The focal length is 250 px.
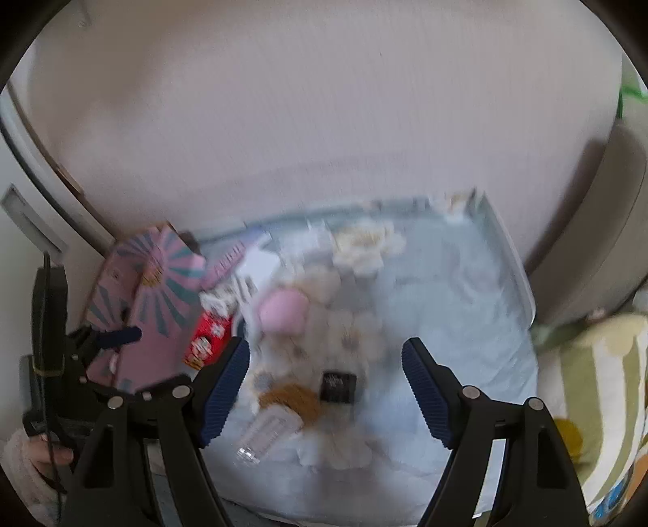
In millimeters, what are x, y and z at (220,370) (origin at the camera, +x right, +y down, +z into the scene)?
(-39, 37, 84)

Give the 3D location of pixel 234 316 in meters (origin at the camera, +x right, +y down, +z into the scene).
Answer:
(-0.099, 0.050, 0.267)

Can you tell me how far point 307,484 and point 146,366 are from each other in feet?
0.77

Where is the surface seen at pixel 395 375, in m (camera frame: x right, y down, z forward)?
(0.069, 0.095, 0.211)

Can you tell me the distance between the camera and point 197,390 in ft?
0.24

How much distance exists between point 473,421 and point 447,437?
0.034 feet

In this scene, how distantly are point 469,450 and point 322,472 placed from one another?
194 mm

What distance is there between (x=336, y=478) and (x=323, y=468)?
1.6cm

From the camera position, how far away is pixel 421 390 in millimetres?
86

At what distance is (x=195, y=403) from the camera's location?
6.6cm

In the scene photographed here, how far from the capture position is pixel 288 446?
0.641 feet

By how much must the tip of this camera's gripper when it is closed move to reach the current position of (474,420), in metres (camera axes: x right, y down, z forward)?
(0.045, 0.008, -0.074)

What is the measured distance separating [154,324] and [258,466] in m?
0.22

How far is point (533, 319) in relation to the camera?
0.18 m

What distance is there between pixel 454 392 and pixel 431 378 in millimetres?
11

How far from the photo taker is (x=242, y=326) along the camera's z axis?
262 mm

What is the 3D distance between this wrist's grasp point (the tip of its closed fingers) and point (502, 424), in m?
0.10

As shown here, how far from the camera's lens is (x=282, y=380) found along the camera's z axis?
22.7 centimetres

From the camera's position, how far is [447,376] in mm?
79

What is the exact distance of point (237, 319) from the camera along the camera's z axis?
0.27 meters
